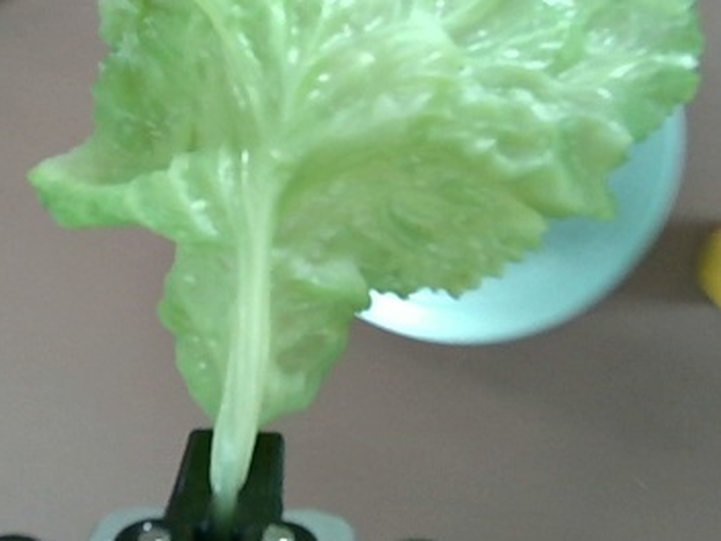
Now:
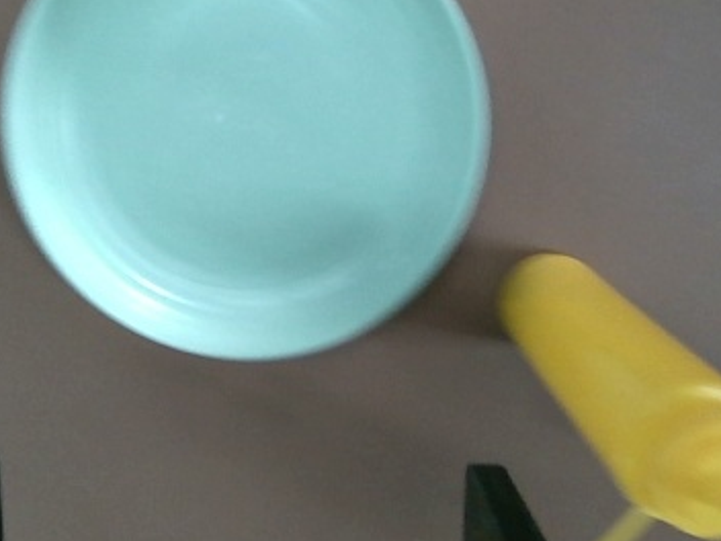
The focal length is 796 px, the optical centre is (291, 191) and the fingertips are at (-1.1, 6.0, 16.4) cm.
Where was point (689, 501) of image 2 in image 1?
out of view
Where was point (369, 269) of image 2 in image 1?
[579, 260]
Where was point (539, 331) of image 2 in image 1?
out of view
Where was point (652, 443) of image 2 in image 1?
out of view
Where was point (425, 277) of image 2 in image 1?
[632, 261]
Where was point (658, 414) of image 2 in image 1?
out of view
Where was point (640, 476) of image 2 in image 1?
out of view
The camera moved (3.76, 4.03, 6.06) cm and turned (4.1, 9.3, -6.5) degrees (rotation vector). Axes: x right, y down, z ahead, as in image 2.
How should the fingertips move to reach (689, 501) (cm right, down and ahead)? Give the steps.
Same point in image 1: out of view, so can't triangulate
Depth by eye ≈ 22.4 cm
Right of the camera = (x − centre x) × depth ÷ focal length = (689 − 291) × 22.4 ÷ 796 = 11.2 cm
Down from the camera = (y − centre y) × depth ÷ focal length = (501 − 191) × 22.4 ÷ 796 = 8.7 cm
Offset = (right, down, depth) − fingertips = (11.2, 8.7, 22.4) − (-1.1, 6.0, 16.4) = (12.3, 2.7, 6.0) cm
Between the fingers? no
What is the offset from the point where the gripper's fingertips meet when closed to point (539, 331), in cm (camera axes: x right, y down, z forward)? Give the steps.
Same point in image 1: out of view, so can't triangulate
Depth by eye ≈ 31.2 cm
Right of the camera = (x − centre x) × depth ÷ focal length = (539 − 291) × 31.2 ÷ 796 = 9.7 cm
Down from the camera = (y − centre y) × depth ÷ focal length = (331 − 191) × 31.2 ÷ 796 = 5.5 cm
Offset = (right, down, depth) − fingertips = (9.7, 5.5, 31.2) − (-1.1, 6.0, 16.4) = (10.8, -0.5, 14.8) cm
Between the fingers? no
